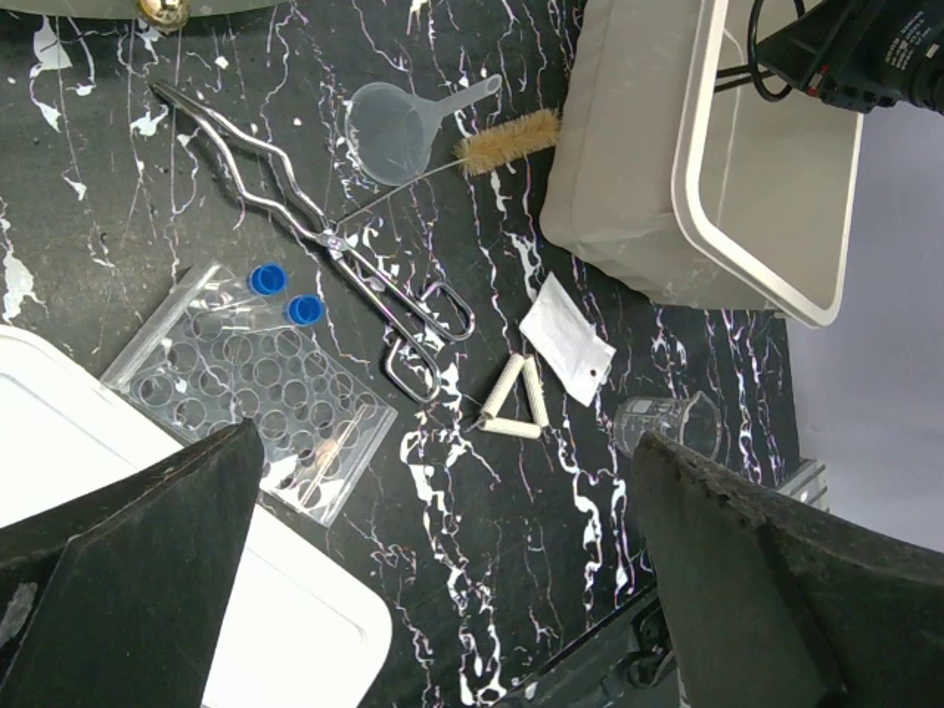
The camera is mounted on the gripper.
The separation between the fingertips and the blue cap located at 266,280 measures 15.4 centimeters.
